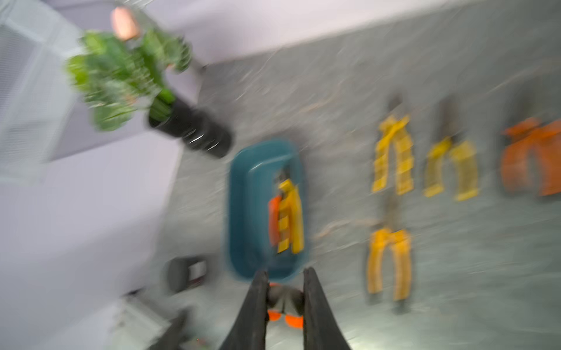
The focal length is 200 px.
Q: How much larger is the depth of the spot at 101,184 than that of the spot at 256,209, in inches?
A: 3.2 inches
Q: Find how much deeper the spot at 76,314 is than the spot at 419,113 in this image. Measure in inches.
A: 5.4 inches
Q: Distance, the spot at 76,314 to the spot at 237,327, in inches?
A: 28.7 inches
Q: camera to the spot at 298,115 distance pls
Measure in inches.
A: 18.6 inches
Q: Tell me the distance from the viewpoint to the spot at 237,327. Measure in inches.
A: 2.4 inches
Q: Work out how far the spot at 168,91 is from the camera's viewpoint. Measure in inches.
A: 14.8 inches
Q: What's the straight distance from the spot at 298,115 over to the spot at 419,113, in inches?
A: 9.5 inches
